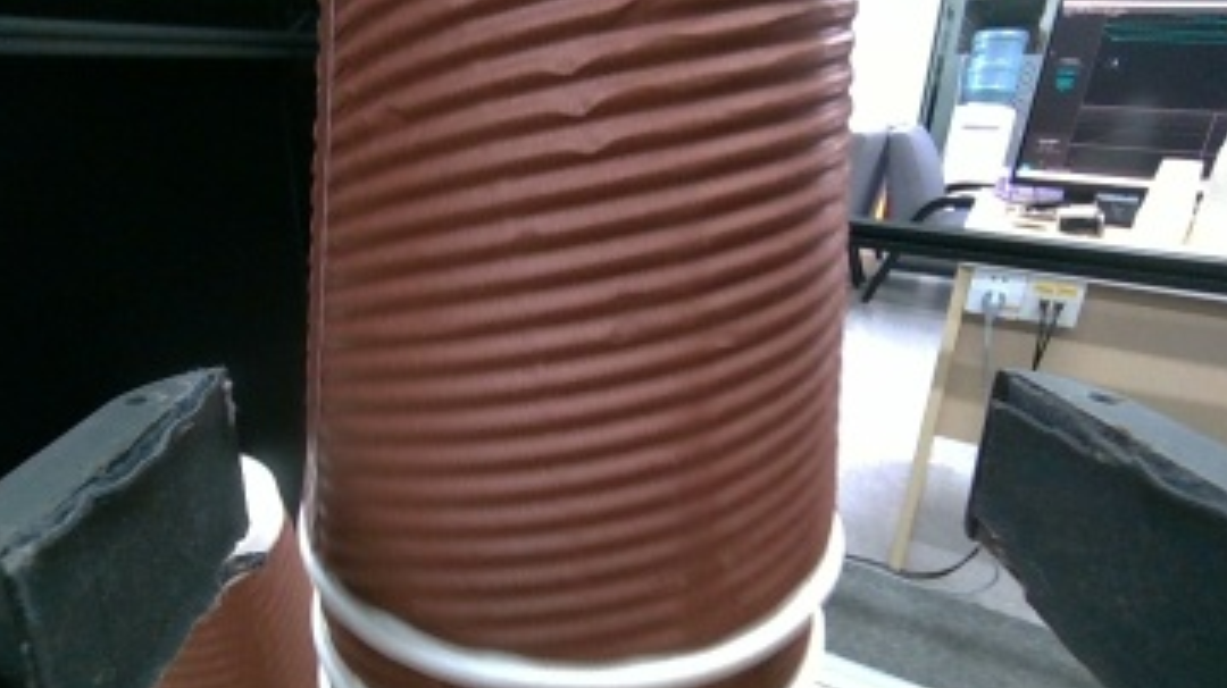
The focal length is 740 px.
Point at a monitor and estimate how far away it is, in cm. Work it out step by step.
Location: (1153, 63)
Opposite edges: (1138, 190), (1142, 2)
Apparent size = √((1142 - 1138)² + (190 - 2)²) = 188 px
Physical size ≈ 36.7 cm
Distance = focal length × physical size / apparent size = 740 × 36.7 / 188 = 144.5 cm
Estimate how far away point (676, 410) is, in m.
0.08
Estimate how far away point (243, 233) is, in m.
1.16
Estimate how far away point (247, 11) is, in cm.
112.2
